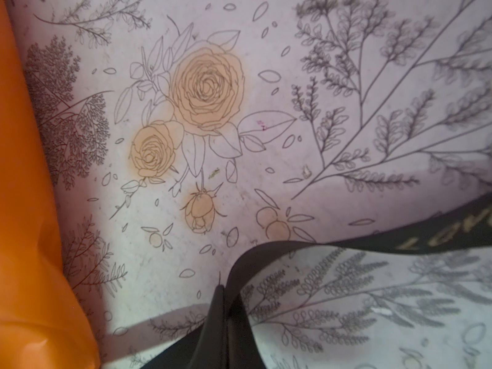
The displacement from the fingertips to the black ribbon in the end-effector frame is 3.5 in right, 1.6 in up and 0.2 in back.
